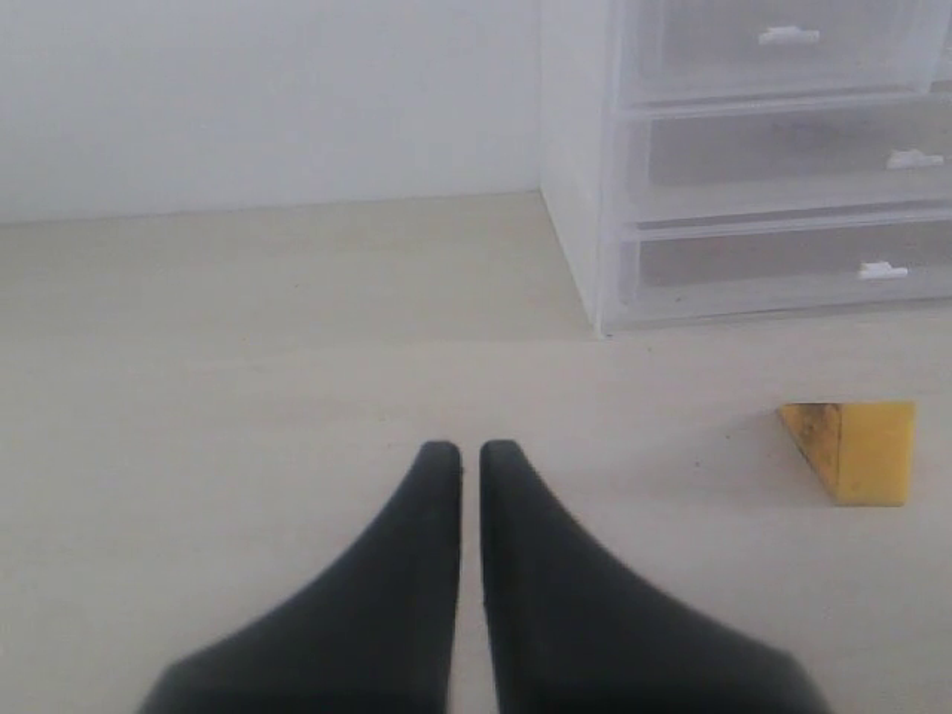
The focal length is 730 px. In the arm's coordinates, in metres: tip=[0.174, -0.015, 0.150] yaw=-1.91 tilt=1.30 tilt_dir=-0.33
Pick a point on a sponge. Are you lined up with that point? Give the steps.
Sponge: at (856, 449)
Where the gripper would land if lowered vertically: below the picture
Offset right in the picture ≈ 0.170 m
Offset up in the picture ≈ 0.161 m
Picture right, in the arm's axes = (cos(yaw), sin(yaw)) = (cos(-1.91), sin(-1.91)) = (-0.333, -0.943)
Picture up, in the arm's axes = (-sin(yaw), cos(yaw)) = (0.943, -0.333)
Move = offset right * picture right + offset up * picture up = 0.170 * (-0.333, -0.943) + 0.161 * (0.943, -0.333) = (0.095, -0.214) m
New position = tip + move = (0.174, -0.015) + (0.095, -0.214) = (0.269, -0.229) m
Distance to move = sqrt(0.095^2 + (-0.214)^2) = 0.234 m
Lined up (within 0.02 m)? 0.234 >= 0.02, so no
